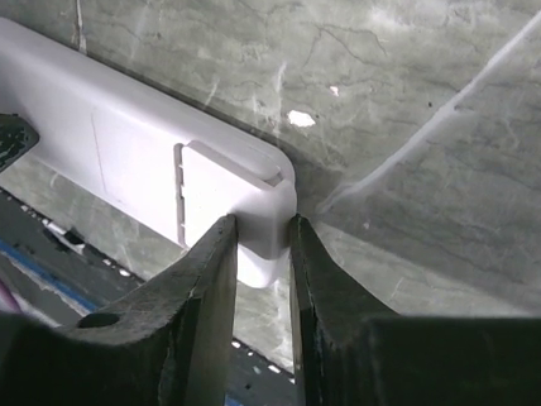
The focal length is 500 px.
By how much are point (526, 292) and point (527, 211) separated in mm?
27

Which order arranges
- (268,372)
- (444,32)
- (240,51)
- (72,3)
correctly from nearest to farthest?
(444,32) < (240,51) < (72,3) < (268,372)

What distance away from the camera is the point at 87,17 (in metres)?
0.159

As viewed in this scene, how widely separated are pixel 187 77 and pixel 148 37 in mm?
17

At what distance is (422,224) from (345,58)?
51 millimetres

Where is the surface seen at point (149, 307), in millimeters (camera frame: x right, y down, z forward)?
(-19, 17, 81)

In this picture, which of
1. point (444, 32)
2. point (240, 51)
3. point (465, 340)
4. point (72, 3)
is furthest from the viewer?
point (72, 3)

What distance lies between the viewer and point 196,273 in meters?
0.098

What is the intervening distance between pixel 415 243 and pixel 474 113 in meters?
0.046

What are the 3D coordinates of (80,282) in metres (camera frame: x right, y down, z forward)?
(-0.112, 0.047, 0.299)

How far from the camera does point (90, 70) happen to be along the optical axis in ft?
0.519

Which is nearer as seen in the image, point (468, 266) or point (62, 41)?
point (468, 266)

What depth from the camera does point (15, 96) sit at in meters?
0.177

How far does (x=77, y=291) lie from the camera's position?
310mm

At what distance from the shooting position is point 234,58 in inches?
5.40

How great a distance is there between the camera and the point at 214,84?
5.79 inches

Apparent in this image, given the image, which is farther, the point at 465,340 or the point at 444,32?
the point at 444,32

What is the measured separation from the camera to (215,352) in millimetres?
107

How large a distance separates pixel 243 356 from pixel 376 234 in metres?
0.122

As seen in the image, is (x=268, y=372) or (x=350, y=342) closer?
(x=350, y=342)

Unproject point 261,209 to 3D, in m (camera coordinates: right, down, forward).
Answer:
(-0.003, 0.002, 0.139)

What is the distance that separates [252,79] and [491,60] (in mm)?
64

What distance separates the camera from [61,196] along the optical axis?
24.9 centimetres
